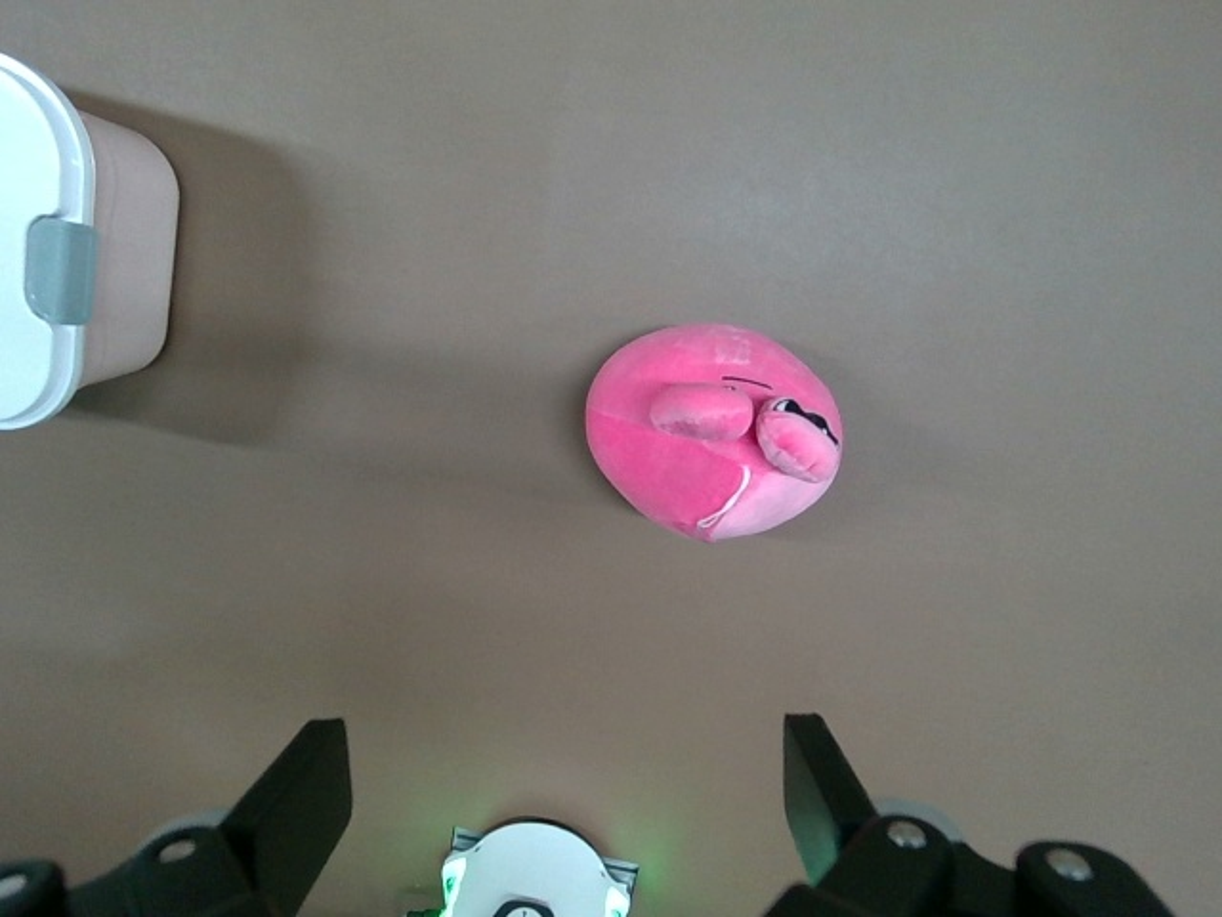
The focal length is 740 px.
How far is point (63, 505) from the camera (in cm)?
66.5
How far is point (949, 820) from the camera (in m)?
0.684
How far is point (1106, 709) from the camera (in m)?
0.646
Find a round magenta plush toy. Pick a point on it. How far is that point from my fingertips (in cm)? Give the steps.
Where the fingertips would meet: at (567, 731), depth ≈ 16.4 cm
Round magenta plush toy: at (715, 430), depth ≈ 42.7 cm
Ahead = object depth − fingertip depth = 42.7 − 16.4 = 26.3 cm
Right of the fingertips ≈ 6.8 cm
Down from the fingertips ≈ -7.8 cm
Total distance = √(ahead² + right² + down²) = √(26.3² + 6.8² + (-7.8)²) = 28.3 cm
